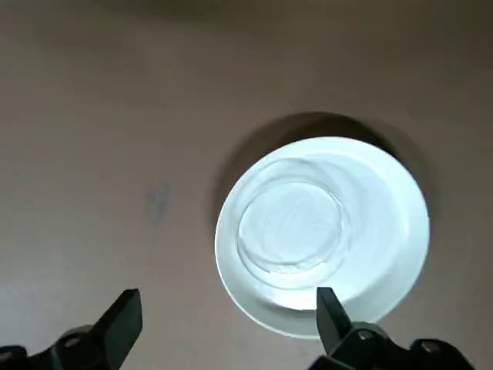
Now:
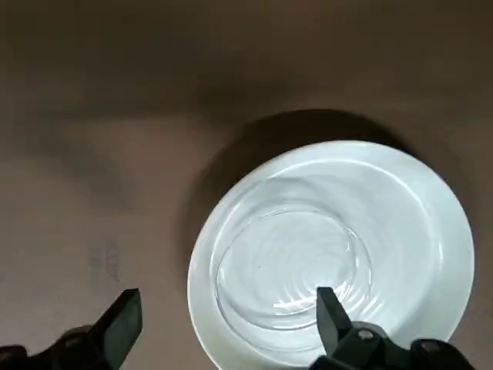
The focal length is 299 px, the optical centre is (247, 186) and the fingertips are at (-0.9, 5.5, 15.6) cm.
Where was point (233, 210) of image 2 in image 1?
[257, 178]
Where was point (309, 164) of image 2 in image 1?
[315, 151]
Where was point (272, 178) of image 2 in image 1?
[288, 158]
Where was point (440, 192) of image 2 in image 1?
[407, 183]
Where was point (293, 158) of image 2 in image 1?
[305, 145]
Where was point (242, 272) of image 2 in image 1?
[255, 226]
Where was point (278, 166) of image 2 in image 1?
[293, 149]
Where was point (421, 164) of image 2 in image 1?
[395, 160]
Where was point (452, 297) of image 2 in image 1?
[408, 267]
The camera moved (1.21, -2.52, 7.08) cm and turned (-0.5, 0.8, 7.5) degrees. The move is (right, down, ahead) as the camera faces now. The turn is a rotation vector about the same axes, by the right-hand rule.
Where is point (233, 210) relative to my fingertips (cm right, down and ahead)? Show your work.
Match in image 1: (257, 178)
Lens distortion: small
With the camera's turn undone = (257, 178) rotated by (0.5, -0.8, -7.5) degrees = (252, 174)
Parallax in y = 174 - 210 = -36 px
Pixels from centre = 174 - 186 = -12 px
Depth = (focal length * move down - pixels from centre * move ahead) / parallax = (299 * (-2.52) - (-12) * 7.08) / (-36) = (-753.48 - (-84.96)) / (-36) = -668.52 / (-36) = 18.6 cm
Right of the camera = (x - centre x) * depth / focal length = (233 - 247) * 18.6 / 299 = -0.9 cm
Down from the camera = (y - centre y) * depth / focal length = (210 - 186) * 18.6 / 299 = 1.5 cm
Offset = (right, down, depth) - fingertips = (-0.9, 1.5, 18.6) - (-0.9, 5.5, 15.6) = (0.0, -4.0, 3.0) cm
Between the fingers? no
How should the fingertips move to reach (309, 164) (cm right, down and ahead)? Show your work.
Match in image 1: (315, 151)
Lens distortion: small
With the camera's turn undone = (315, 151) rotated by (0.5, -0.8, -7.5) degrees = (305, 140)
Parallax in y = 140 - 164 = -24 px
Pixels from centre = 140 - 186 = -46 px
Depth = (focal length * move down - pixels from centre * move ahead) / parallax = (299 * (-2.52) - (-46) * 7.08) / (-24) = (-753.48 - (-325.68)) / (-24) = -427.8 / (-24) = 17.8 cm
Right of the camera = (x - centre x) * depth / focal length = (309 - 247) * 17.8 / 299 = 3.7 cm
Down from the camera = (y - centre y) * depth / focal length = (164 - 186) * 17.8 / 299 = -1.3 cm
Offset = (right, down, depth) - fingertips = (3.7, -1.3, 17.8) - (-0.9, 5.5, 15.6) = (4.6, -6.8, 2.2) cm
Between the fingers? no
